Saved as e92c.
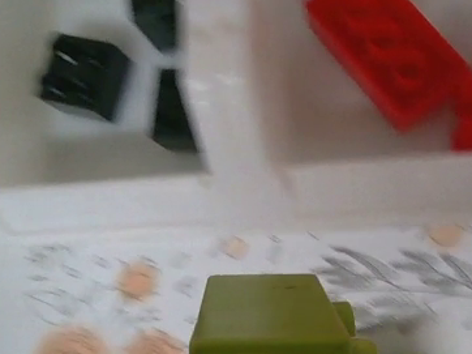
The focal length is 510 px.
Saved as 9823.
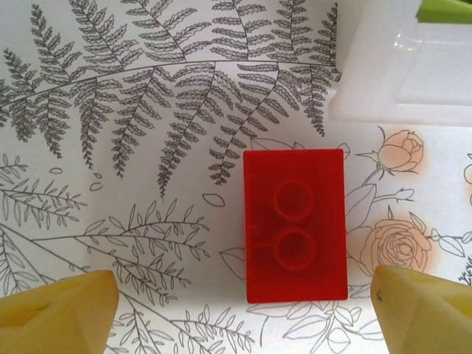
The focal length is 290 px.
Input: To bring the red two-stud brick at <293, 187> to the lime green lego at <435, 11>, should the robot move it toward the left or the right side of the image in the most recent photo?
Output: right
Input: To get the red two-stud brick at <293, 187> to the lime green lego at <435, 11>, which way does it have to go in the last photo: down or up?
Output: up
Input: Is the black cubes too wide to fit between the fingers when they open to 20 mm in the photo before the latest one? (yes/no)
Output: yes
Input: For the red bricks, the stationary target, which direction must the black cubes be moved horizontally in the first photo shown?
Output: right
